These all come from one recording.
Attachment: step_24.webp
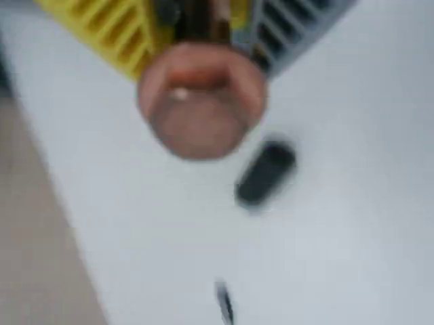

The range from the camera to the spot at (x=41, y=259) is 0.213 m.
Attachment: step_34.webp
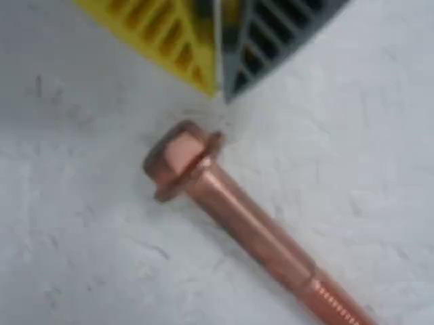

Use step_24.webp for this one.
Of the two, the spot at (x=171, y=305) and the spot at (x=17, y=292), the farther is the spot at (x=171, y=305).
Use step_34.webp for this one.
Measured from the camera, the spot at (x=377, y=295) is 0.139 m away.
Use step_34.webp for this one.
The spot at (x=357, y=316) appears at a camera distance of 0.130 m.
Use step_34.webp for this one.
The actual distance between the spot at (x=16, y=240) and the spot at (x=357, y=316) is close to 0.161 m.
